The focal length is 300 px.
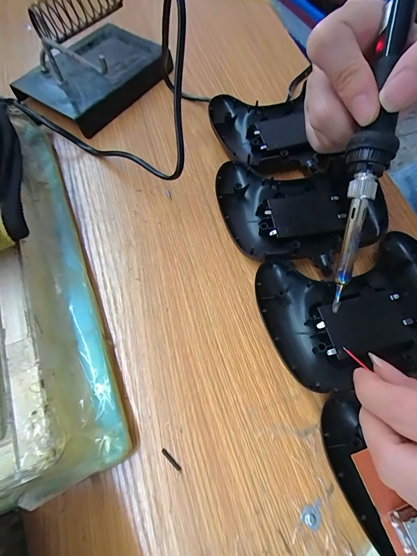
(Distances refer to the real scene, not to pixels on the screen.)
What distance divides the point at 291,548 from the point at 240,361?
0.317ft

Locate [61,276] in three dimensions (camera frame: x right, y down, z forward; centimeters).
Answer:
(-9.5, -0.1, 19.9)

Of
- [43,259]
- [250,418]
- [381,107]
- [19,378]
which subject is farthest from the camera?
[43,259]

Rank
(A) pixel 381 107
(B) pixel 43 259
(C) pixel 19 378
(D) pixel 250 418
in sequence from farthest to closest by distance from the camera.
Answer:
(B) pixel 43 259 > (D) pixel 250 418 > (C) pixel 19 378 > (A) pixel 381 107

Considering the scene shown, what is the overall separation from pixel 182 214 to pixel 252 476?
0.184m

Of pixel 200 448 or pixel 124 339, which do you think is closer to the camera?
pixel 200 448

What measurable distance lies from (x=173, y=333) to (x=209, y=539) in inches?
4.38

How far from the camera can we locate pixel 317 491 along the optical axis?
15.8 cm

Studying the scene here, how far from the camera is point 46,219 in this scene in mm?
224

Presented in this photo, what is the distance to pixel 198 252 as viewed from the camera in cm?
22.4

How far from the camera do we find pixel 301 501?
157 mm

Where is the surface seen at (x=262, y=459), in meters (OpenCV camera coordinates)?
(0.031, 0.103, 0.165)

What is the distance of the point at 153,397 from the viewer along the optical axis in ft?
0.597

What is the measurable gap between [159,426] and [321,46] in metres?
0.209

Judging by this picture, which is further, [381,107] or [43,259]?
[43,259]

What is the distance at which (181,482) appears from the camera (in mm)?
163

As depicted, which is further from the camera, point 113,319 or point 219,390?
point 113,319

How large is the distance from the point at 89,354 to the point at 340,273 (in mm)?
150

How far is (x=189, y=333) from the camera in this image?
19.8 cm

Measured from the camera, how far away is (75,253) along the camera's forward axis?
216mm

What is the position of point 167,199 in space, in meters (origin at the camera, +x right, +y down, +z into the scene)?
(-0.033, -0.064, 0.246)

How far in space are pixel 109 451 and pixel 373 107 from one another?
8.28 inches

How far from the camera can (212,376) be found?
0.186 metres
